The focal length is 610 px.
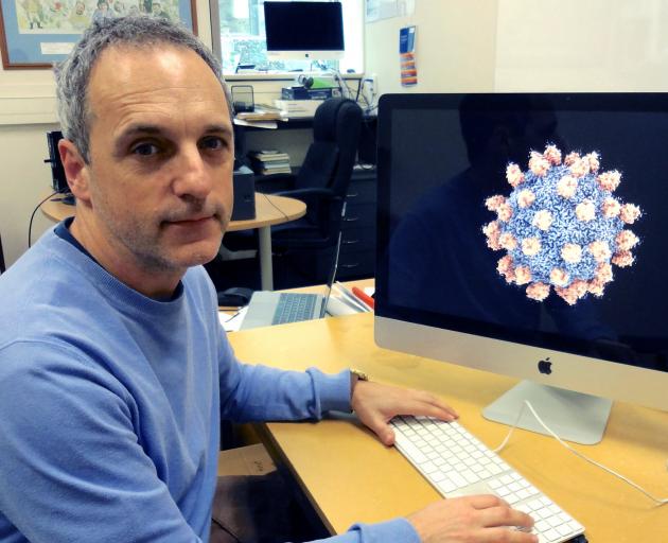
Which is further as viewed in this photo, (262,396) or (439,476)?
(262,396)

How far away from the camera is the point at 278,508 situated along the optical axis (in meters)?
1.18

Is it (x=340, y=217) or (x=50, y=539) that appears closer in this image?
(x=50, y=539)

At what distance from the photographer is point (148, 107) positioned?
2.48 feet

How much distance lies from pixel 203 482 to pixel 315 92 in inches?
137

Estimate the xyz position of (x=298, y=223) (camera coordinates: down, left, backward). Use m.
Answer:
(-0.27, 0.20, -3.46)

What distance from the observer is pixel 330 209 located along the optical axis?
3.42m

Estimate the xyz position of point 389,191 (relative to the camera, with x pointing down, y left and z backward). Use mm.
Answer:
(-142, -99, -1090)

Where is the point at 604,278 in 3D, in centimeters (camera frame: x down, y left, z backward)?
(1, -40, -91)

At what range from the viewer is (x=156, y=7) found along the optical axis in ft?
12.1

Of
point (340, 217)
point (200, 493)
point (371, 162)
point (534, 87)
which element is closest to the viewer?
point (200, 493)

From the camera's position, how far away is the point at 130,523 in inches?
25.9

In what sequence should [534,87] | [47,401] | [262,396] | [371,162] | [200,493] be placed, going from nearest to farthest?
[47,401] → [200,493] → [262,396] → [534,87] → [371,162]

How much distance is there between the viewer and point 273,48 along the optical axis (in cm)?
403

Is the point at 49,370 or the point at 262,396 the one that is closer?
the point at 49,370

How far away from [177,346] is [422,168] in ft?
1.64

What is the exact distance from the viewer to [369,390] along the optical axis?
1058 mm

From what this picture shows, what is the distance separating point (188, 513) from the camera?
2.96ft

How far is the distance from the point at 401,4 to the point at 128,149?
11.5 feet

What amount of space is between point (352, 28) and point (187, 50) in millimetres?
3990

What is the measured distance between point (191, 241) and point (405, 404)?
17.9 inches

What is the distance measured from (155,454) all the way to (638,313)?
70 centimetres

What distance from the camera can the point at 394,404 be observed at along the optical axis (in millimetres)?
1026
